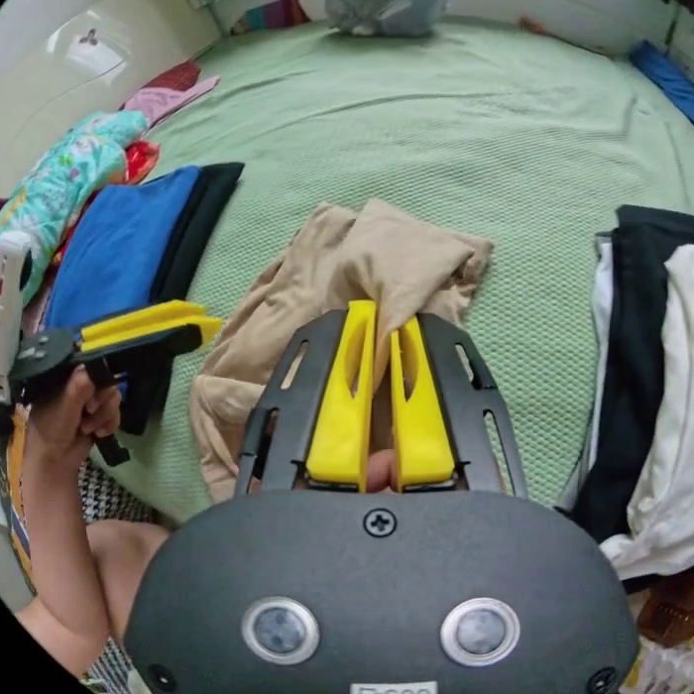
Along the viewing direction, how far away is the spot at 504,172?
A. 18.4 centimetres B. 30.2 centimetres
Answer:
B
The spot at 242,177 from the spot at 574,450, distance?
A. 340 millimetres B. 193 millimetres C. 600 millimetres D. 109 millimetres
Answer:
C
